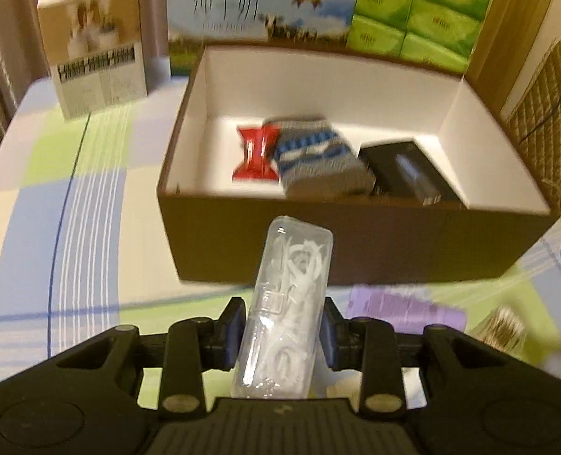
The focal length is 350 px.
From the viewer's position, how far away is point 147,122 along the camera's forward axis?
42.6 centimetres

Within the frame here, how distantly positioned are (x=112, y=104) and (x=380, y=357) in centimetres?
49.3

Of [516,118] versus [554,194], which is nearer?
[554,194]

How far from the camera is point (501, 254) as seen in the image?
0.935 feet

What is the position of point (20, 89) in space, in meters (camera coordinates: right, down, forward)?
(-1.114, -0.584, 1.077)

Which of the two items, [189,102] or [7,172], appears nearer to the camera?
[189,102]

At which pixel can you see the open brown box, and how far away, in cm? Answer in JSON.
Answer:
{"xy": [352, 242], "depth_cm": 25.2}

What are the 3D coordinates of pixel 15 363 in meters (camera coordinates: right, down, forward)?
(-0.237, 0.122, 0.223)

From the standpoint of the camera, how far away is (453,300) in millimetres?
315

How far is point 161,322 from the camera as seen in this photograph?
0.901 ft

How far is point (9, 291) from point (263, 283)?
0.291 meters

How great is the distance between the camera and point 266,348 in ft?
0.424

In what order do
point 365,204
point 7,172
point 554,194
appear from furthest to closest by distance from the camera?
point 554,194
point 7,172
point 365,204

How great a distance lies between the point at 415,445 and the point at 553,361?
0.370 metres

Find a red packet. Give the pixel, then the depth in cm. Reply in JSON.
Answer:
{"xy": [255, 154], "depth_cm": 36.9}

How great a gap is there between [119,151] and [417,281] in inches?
14.57

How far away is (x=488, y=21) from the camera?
2.044 ft

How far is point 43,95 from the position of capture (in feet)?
1.468

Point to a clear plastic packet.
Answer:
[286, 315]

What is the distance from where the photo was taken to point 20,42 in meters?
0.944
